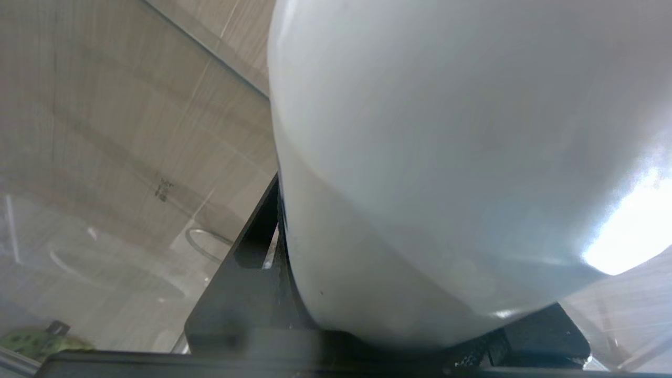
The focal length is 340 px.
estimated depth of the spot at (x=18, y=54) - 74.0 centimetres
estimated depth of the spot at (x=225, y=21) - 59.8 centimetres
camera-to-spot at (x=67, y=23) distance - 64.0 centimetres
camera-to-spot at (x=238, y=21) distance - 59.4 centimetres
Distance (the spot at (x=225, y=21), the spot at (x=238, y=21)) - 2.5 centimetres
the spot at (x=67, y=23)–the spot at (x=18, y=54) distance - 21.3 centimetres
